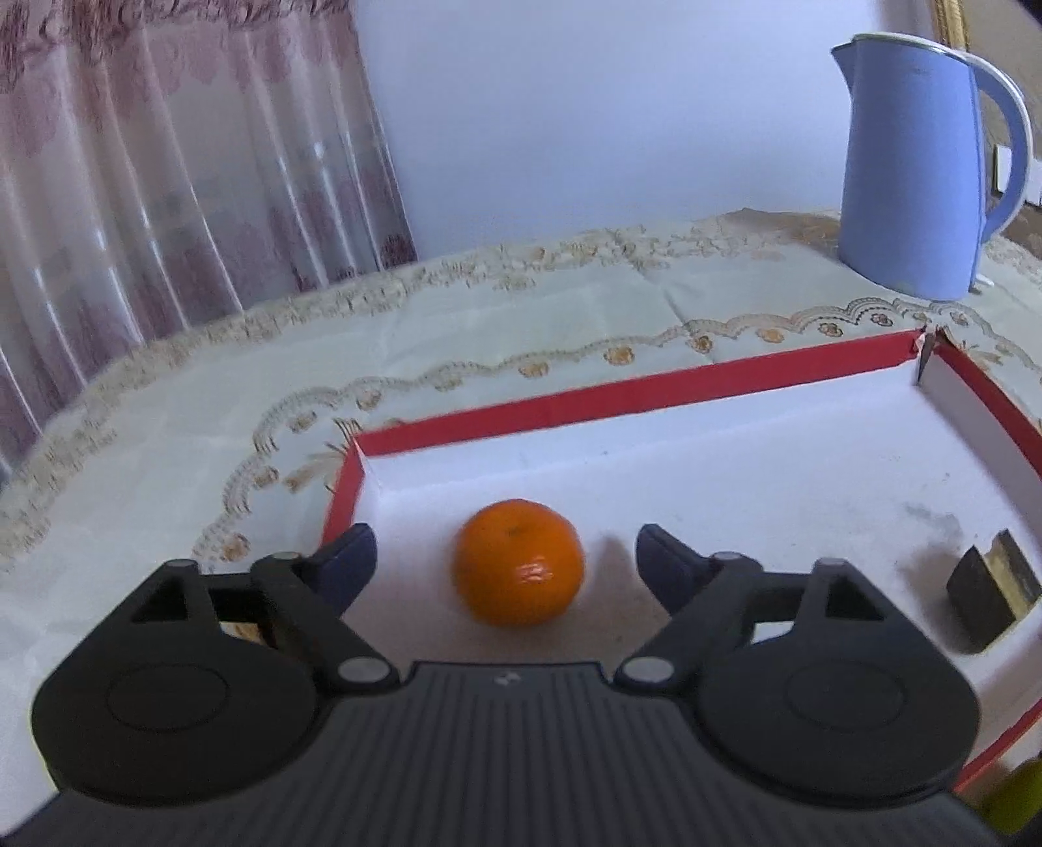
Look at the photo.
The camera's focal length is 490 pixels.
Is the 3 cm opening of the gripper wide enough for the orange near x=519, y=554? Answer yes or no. no
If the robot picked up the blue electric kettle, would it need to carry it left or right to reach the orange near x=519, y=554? left
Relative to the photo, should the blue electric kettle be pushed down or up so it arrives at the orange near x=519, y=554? down
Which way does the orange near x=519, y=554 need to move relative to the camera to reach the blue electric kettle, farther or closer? farther
